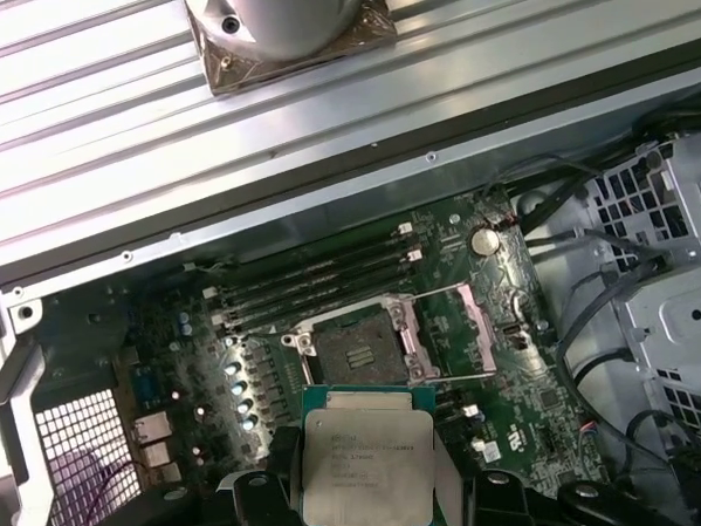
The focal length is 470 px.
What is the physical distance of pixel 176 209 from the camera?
198mm

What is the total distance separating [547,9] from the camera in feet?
1.252

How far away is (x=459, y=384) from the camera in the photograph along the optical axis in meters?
0.338

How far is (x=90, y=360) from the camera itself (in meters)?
0.263

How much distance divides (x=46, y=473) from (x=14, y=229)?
0.802ft

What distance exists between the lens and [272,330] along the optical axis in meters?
0.341

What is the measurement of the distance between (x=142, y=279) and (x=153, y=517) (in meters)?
0.213

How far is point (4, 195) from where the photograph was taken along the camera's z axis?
369 mm

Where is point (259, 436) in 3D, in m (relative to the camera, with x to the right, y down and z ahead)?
(-0.066, 0.126, 0.333)

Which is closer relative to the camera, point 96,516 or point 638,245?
point 96,516

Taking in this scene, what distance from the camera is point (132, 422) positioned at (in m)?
0.308

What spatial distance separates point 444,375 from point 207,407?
174 millimetres

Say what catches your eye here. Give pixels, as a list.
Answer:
- cpu cover (479, 321)

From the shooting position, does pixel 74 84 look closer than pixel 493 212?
No

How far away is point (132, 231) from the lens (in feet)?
0.647

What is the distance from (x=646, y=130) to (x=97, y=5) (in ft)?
1.423

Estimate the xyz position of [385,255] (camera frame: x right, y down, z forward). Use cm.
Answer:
(2.6, -0.5, 34.3)

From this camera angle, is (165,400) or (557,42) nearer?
(165,400)
